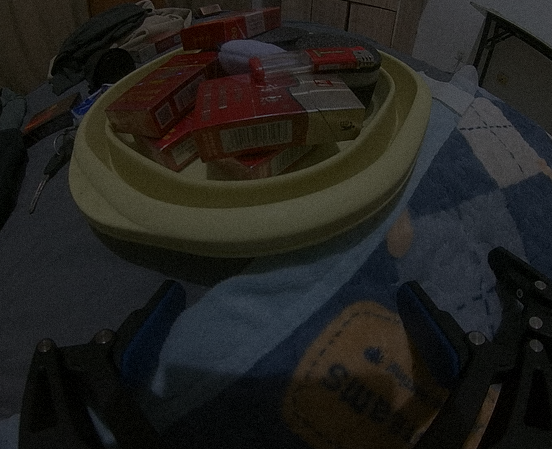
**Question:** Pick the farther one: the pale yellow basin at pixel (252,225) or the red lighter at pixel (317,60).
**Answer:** red lighter

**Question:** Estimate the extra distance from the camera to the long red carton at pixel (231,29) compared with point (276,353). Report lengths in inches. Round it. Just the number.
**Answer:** 2

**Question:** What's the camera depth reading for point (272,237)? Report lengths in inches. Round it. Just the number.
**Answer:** 4

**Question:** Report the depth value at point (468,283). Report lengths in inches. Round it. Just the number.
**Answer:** 4

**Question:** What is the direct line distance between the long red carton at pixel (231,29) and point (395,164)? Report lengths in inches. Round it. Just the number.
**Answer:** 6

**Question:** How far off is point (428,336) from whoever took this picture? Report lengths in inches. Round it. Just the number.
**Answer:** 3

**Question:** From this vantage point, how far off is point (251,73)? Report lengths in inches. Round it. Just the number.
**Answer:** 5

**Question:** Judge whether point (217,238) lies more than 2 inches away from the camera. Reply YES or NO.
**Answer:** YES

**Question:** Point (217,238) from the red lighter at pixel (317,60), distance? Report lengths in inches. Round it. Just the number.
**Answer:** 4

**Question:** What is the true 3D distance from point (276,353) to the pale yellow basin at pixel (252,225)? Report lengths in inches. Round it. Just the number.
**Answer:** 2

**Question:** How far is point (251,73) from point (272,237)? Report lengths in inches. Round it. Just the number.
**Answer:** 4

